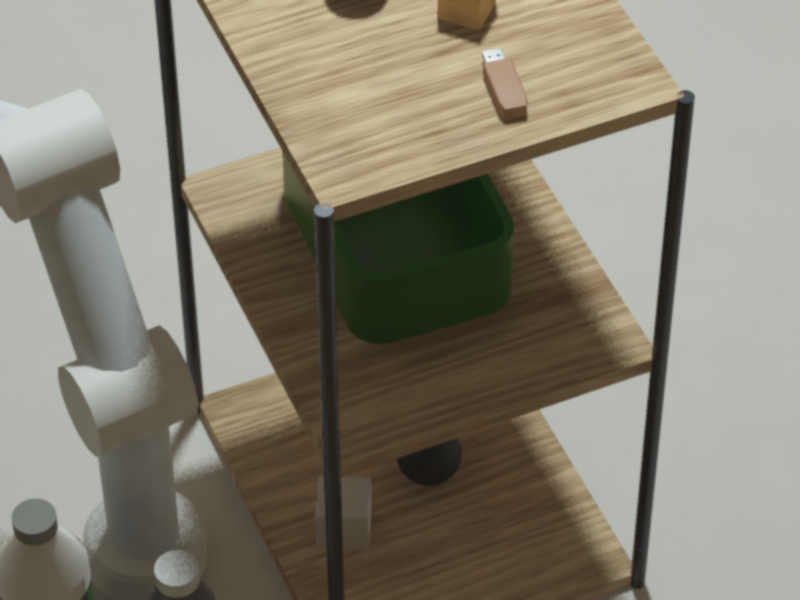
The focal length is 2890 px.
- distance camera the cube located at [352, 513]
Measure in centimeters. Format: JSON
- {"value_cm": 209}
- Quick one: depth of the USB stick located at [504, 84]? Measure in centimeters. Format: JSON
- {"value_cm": 173}
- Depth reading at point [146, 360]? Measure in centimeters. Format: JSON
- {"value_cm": 196}
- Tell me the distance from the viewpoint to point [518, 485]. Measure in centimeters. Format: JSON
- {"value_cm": 216}
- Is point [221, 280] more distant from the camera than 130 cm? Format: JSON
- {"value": true}
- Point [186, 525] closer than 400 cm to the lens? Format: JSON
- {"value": true}
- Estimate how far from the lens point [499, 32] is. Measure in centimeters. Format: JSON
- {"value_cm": 178}
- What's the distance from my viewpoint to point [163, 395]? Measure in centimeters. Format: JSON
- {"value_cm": 196}
